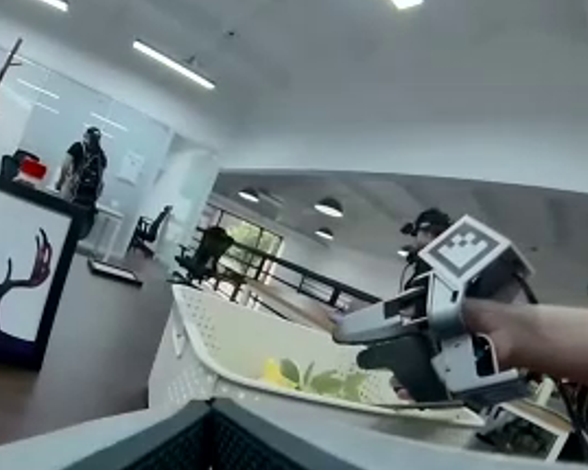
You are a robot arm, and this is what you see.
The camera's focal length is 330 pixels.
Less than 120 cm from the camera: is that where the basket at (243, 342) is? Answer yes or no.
yes
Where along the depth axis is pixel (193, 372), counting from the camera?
23.3 cm
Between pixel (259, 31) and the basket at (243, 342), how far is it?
433.2 cm
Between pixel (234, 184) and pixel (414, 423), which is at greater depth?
pixel (234, 184)
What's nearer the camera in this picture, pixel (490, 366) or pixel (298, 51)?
pixel (490, 366)
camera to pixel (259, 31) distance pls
381.7 cm
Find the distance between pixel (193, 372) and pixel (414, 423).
21.3 cm
